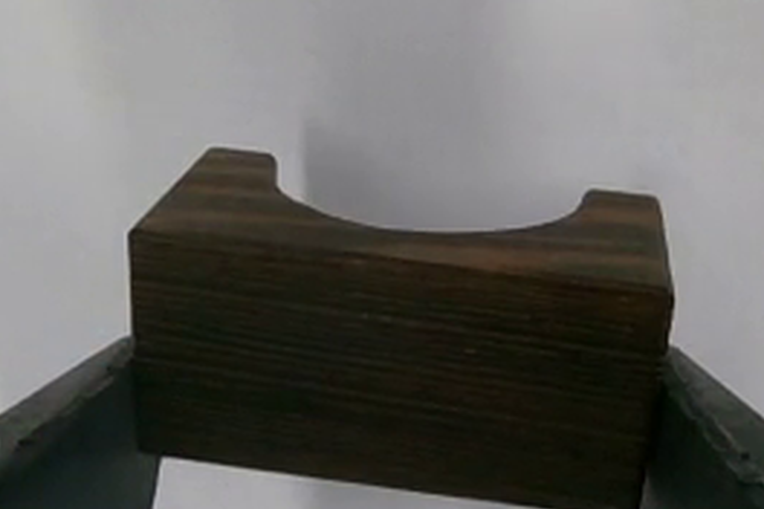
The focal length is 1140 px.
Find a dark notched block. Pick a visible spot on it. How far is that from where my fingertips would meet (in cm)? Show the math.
Where the fingertips would meet: pixel (396, 364), depth ~ 14.9 cm
Dark notched block: pixel (467, 365), depth ~ 13.3 cm
Forward = object depth - fingertip depth = 13.3 - 14.9 = -1.6 cm
Right of the fingertips ~ 0.9 cm
Down from the fingertips ~ -0.2 cm
Total distance = sqrt(forward**2 + right**2 + down**2) = sqrt((-1.6)**2 + 0.9**2 + (-0.2)**2) = 1.8 cm
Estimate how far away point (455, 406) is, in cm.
13.6
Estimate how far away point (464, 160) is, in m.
0.180
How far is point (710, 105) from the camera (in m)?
0.175
